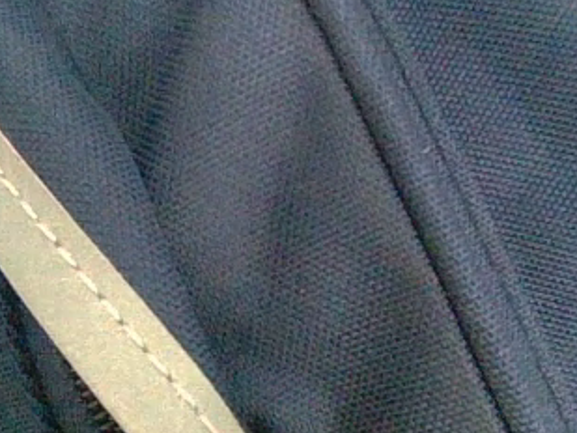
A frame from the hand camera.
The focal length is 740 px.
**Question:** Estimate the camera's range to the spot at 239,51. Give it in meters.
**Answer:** 0.093

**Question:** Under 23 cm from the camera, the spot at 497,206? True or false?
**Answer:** true

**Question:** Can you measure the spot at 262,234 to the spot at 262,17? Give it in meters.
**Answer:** 0.027

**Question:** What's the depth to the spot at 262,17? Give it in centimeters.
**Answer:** 9.3

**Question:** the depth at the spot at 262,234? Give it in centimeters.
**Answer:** 9.5

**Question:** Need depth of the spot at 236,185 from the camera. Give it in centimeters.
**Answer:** 9.4

